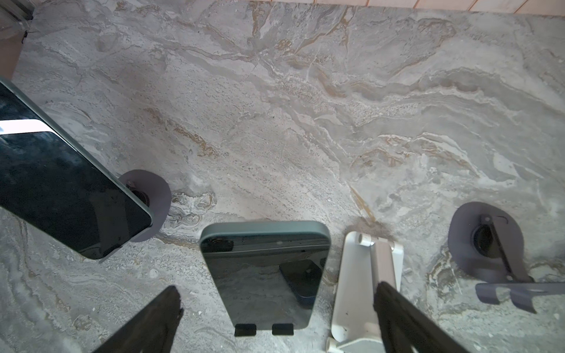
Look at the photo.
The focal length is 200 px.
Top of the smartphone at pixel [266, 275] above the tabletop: 14.5 cm
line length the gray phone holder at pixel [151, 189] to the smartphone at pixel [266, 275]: 20.5 cm
